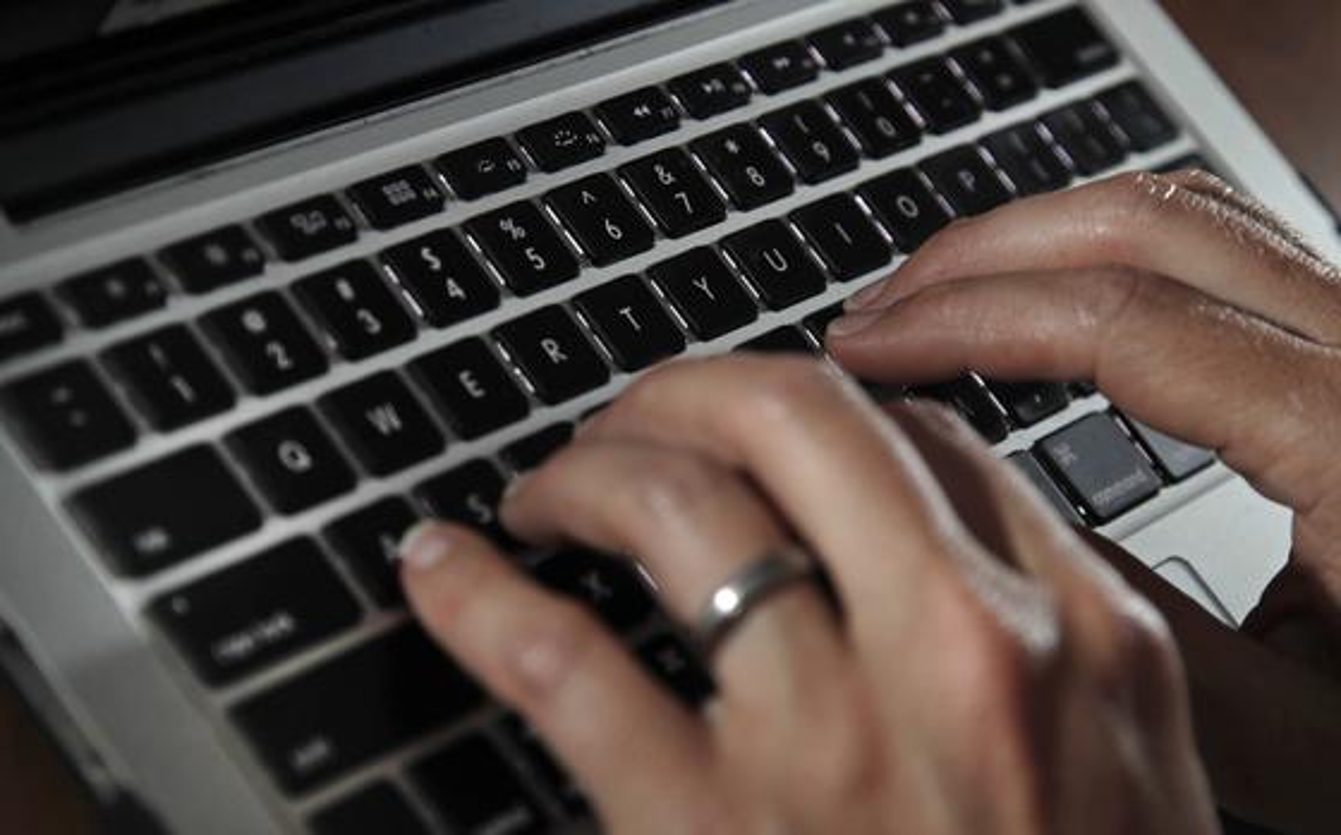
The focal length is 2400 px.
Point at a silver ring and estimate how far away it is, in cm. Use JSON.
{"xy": [750, 592], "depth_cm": 36.2}
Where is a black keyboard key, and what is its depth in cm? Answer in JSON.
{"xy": [355, 709], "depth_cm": 38.4}
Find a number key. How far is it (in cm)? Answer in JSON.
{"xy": [264, 343], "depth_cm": 40.8}
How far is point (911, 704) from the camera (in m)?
0.360
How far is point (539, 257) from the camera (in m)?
0.439
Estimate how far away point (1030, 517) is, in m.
0.388
